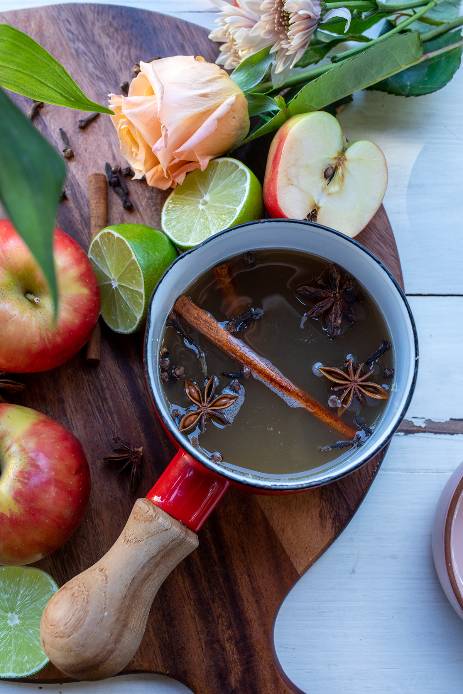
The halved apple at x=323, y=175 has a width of 6.5 centimetres.
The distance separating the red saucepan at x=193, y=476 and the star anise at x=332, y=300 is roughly 11.2 centimetres.
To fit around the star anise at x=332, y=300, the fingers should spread 3.6 centimetres.
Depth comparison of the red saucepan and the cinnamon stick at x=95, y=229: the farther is the cinnamon stick.
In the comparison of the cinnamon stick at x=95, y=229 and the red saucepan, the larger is the red saucepan.
